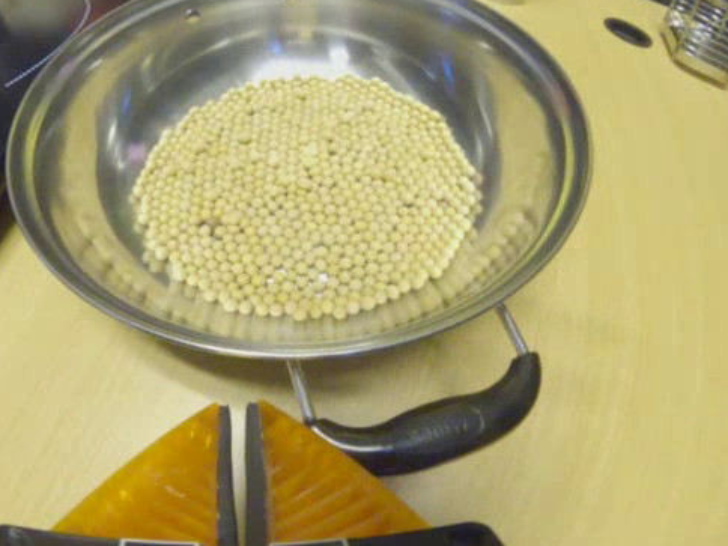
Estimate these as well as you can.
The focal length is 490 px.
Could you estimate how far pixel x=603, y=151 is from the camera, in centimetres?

29.9 centimetres or so.

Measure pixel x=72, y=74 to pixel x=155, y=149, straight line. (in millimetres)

I'd say 69 millimetres.

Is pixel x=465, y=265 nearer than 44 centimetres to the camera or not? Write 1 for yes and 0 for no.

1

